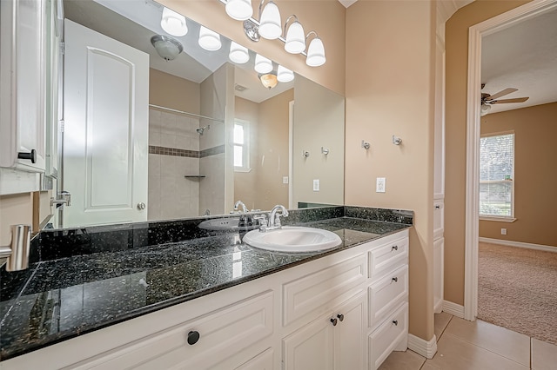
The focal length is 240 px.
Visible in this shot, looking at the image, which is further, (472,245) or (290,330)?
(472,245)

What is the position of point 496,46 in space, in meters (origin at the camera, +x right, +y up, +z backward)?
(2.36, 1.50, -2.64)

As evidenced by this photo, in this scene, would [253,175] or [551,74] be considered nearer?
[253,175]

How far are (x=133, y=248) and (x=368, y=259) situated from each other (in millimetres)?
1156

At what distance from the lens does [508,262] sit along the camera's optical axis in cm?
355

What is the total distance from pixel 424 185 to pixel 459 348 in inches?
46.8

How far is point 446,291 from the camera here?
2230mm

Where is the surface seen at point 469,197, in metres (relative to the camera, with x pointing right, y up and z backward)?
(1.65, -0.11, -2.11)

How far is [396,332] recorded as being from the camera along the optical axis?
5.22 ft

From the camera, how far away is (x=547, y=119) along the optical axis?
13.8 ft

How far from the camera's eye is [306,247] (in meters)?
1.05

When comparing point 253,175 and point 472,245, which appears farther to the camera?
point 472,245

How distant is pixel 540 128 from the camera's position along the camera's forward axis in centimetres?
425

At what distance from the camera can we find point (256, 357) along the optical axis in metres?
0.81

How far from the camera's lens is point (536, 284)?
2785mm

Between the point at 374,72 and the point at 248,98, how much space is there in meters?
1.09

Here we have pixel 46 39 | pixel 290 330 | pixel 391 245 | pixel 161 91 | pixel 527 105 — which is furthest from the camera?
pixel 527 105

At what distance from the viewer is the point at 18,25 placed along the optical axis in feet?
1.36

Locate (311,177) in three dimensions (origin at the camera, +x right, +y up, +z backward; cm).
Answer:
(27, 6, -202)

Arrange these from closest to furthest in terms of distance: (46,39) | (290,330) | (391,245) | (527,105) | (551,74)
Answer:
(46,39)
(290,330)
(391,245)
(551,74)
(527,105)

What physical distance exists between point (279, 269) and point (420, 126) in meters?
1.46

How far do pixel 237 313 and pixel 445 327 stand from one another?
2.07m

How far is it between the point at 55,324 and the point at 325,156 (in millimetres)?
1904
